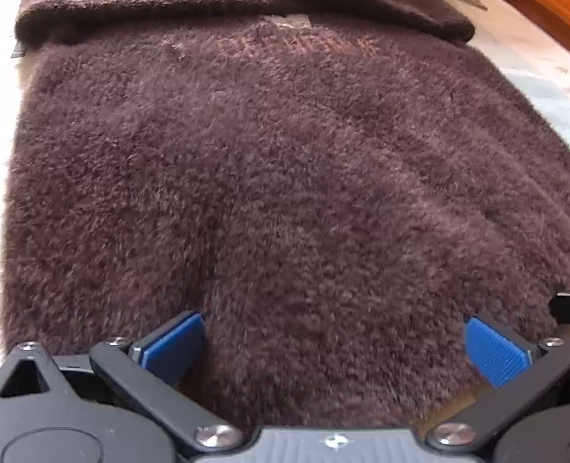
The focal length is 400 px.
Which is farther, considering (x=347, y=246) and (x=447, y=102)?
(x=447, y=102)

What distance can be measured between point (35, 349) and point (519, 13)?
1.020m

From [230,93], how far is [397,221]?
0.131m

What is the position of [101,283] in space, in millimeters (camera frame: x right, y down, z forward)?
(-75, 21, 151)

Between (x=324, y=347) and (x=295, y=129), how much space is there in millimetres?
131

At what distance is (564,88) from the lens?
17.90 inches

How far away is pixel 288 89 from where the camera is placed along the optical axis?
10.21 inches

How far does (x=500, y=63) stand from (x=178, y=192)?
45.8 cm

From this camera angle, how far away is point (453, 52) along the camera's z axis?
371 millimetres

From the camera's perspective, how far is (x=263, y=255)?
17.5cm

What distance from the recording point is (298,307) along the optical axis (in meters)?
0.164

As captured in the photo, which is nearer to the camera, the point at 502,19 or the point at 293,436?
the point at 293,436

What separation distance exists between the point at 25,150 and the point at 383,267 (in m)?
0.191

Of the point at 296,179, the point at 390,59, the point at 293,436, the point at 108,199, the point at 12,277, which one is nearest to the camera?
the point at 293,436

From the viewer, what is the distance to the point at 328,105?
258 millimetres

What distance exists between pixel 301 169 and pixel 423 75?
189 mm

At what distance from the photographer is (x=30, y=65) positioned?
0.242m

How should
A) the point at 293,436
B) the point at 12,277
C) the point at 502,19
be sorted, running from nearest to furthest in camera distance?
the point at 293,436, the point at 12,277, the point at 502,19

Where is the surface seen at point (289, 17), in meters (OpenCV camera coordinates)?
(-0.001, -0.202, 0.343)

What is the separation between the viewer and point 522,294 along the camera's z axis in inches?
7.63

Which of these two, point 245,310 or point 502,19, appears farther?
point 502,19

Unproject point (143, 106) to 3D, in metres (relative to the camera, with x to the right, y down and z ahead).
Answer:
(-0.084, -0.071, 0.218)

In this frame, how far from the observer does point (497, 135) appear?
29.6cm
